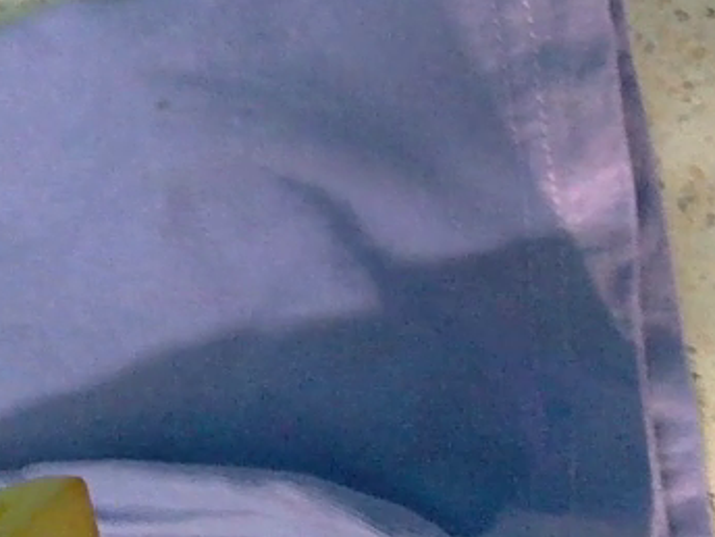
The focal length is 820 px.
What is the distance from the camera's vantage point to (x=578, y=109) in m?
0.15

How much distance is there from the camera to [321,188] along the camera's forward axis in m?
0.17

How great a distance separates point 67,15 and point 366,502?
130 mm

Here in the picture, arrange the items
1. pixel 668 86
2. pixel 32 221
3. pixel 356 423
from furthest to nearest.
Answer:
pixel 32 221, pixel 356 423, pixel 668 86

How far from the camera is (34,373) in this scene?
0.20 m

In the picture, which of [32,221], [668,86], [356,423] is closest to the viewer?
[668,86]

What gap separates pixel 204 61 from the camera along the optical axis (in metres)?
0.18

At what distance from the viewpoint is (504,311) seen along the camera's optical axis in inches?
6.48

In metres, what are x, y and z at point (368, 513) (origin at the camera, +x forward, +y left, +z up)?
(0.170, -0.003, -0.050)

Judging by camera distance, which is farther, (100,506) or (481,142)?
(100,506)

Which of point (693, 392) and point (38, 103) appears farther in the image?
point (38, 103)

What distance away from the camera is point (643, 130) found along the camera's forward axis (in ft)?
0.51

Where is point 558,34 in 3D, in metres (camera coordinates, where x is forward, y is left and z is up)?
(0.152, -0.038, 0.045)

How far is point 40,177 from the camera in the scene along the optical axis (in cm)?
20.0

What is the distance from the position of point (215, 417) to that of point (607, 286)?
0.09 m

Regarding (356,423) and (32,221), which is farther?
(32,221)

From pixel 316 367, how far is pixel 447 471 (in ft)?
0.12

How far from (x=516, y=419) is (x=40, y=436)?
117mm

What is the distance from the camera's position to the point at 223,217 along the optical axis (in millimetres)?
182

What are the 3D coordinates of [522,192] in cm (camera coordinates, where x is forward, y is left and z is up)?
(16.0, -3.3, 1.5)

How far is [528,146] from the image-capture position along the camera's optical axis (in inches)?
6.21

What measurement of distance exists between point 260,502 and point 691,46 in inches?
5.06

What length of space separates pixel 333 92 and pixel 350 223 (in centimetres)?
2.8
